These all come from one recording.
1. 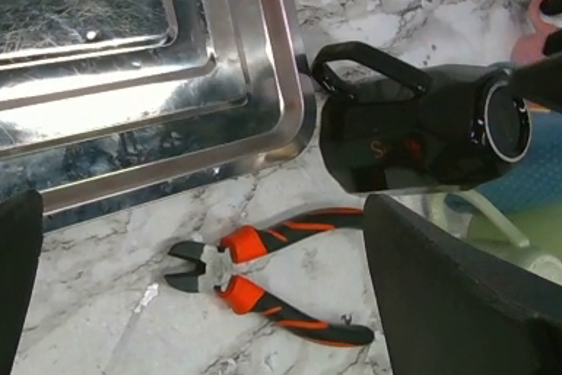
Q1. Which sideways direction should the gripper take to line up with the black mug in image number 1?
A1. Right

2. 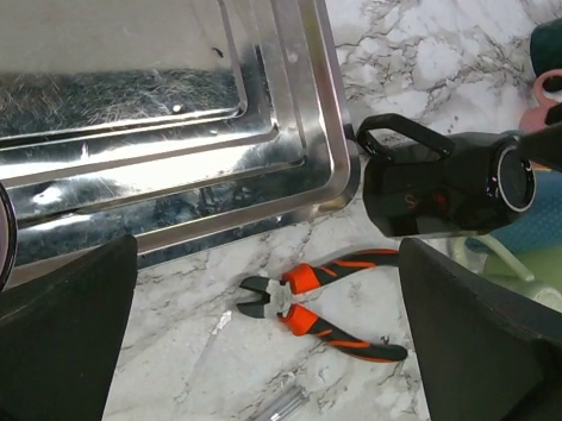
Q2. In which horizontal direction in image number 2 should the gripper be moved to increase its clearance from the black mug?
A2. Left

